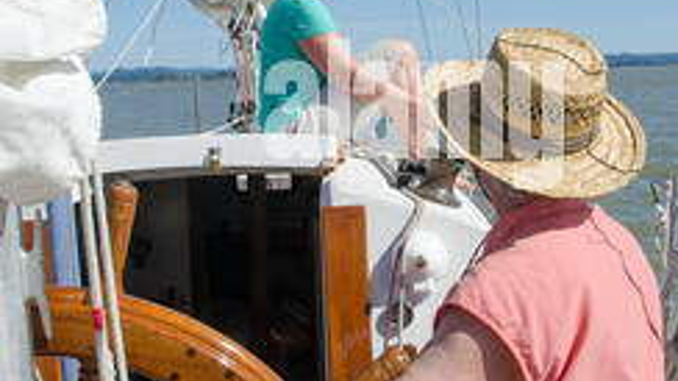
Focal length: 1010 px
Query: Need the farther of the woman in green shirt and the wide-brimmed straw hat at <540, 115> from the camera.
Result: the woman in green shirt
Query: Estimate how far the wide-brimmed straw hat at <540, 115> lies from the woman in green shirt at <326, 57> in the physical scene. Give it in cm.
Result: about 184 cm
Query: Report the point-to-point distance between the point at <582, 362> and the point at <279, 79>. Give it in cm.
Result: about 227 cm
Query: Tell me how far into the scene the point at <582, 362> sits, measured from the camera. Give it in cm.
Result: about 152 cm
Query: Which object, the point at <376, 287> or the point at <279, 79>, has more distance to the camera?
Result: the point at <279, 79>
